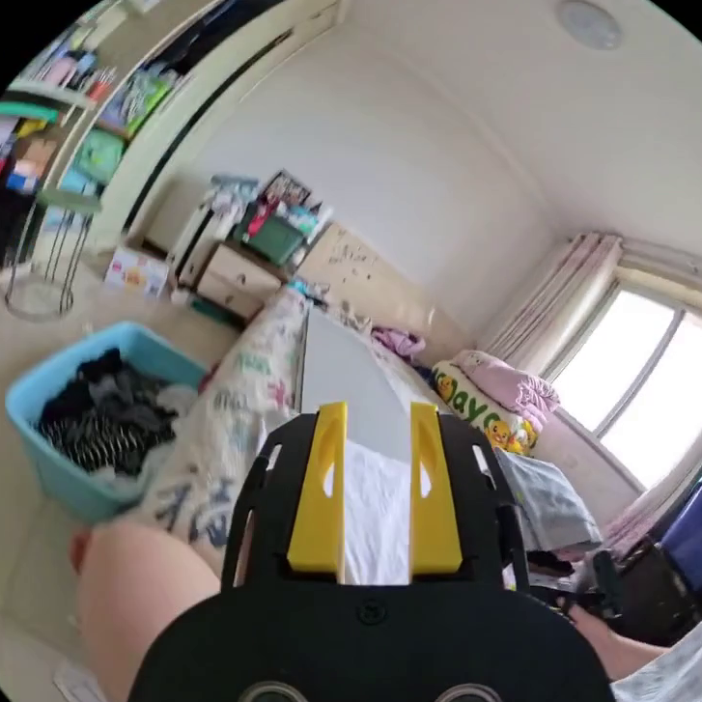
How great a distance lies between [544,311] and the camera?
2636 millimetres

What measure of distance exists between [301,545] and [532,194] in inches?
165.66

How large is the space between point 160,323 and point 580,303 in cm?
382.7

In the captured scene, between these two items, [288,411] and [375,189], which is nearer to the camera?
[288,411]

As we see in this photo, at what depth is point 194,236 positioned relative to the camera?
6.397ft

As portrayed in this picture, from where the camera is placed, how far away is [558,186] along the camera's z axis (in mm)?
2415

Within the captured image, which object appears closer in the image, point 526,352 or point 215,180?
point 215,180

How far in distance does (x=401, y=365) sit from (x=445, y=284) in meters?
1.35

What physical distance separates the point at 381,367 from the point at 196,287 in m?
1.71

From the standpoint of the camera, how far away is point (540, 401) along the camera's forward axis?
5.887ft

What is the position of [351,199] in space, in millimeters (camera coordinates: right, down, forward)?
(-28, -1577, 2634)

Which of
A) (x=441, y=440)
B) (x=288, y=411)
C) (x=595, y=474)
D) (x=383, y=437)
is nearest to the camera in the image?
(x=441, y=440)

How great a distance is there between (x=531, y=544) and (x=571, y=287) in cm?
304.1

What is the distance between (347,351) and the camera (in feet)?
5.00

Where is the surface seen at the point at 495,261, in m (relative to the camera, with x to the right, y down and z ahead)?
(1.808, -1.219, 3.121)

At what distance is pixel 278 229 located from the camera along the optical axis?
2.24 metres

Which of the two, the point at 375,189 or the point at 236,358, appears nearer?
the point at 236,358

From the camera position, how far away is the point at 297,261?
2544 millimetres

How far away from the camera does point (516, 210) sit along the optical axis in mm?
2880

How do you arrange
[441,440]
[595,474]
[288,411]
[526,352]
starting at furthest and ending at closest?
[526,352], [595,474], [288,411], [441,440]

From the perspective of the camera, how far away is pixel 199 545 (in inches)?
9.37

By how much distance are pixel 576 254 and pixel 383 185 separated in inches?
97.92

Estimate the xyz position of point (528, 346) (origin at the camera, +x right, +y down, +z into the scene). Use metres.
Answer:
(1.935, -0.121, 2.597)
